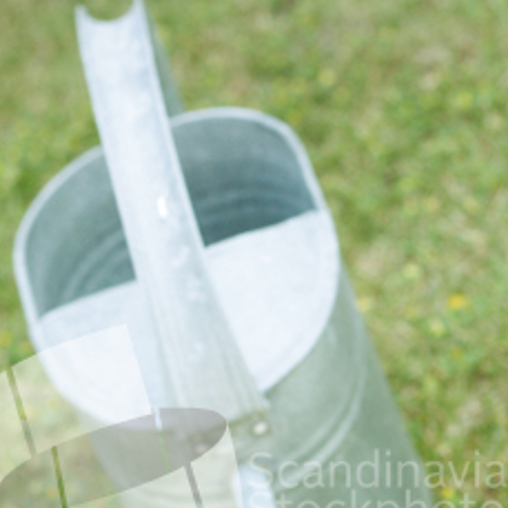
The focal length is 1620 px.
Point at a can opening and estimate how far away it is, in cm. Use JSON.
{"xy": [218, 194], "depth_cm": 102.0}
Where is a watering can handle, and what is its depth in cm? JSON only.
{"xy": [160, 216], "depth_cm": 80.1}
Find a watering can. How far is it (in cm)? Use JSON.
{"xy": [260, 409], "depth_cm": 84.3}
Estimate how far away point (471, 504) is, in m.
1.16
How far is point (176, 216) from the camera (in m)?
0.80
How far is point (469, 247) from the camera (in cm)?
131.8
